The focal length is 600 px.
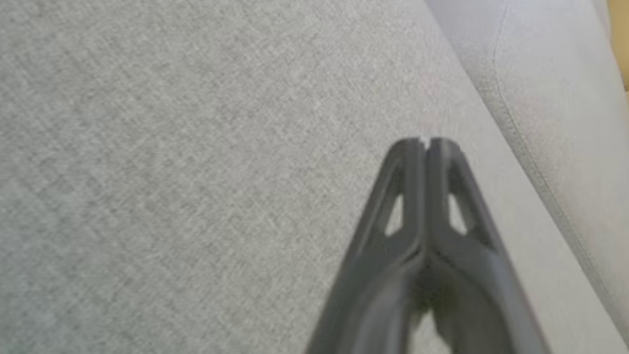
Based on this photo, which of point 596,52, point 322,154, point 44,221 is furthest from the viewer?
point 596,52

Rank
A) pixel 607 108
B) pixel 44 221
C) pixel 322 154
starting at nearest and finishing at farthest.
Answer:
pixel 44 221 → pixel 322 154 → pixel 607 108

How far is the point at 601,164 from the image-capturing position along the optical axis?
723mm

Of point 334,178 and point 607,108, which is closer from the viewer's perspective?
point 334,178

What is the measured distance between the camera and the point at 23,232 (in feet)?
0.445

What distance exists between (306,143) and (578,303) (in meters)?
0.314

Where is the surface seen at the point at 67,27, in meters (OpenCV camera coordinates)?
(-0.061, -0.038, 0.157)

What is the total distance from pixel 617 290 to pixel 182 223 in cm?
66.2

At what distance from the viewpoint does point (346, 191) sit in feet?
0.727

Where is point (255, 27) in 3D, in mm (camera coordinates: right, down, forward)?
(-21, -53, 211)

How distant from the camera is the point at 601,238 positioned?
67.1 centimetres

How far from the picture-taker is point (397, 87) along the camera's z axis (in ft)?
0.935

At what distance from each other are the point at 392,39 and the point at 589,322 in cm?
27.7

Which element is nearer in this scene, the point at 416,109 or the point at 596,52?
the point at 416,109

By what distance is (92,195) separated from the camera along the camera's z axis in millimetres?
149

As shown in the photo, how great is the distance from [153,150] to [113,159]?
0.012 meters

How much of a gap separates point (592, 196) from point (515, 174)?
0.316 m

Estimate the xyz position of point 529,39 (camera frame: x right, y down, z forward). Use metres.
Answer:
(0.271, -0.173, 0.715)

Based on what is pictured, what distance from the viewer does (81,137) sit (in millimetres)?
150

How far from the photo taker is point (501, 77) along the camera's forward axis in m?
0.616

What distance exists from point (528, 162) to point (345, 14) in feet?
1.360

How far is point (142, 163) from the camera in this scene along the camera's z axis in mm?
161
